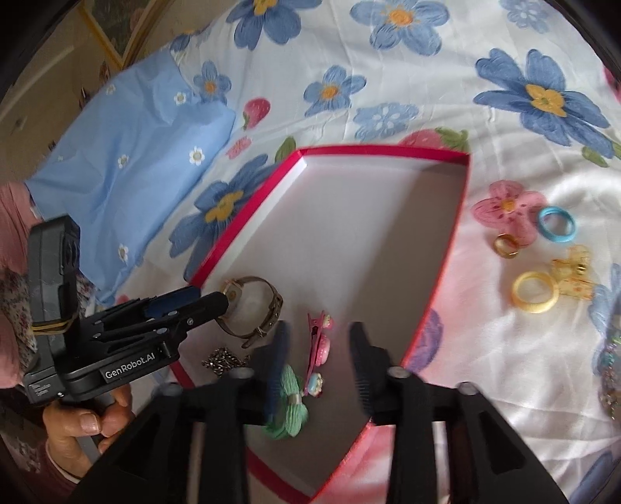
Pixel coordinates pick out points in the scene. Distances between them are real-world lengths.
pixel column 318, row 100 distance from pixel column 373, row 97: 12.2 centimeters.
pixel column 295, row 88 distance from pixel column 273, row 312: 49.6 centimeters.
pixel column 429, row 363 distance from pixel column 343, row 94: 46.2 centimeters.
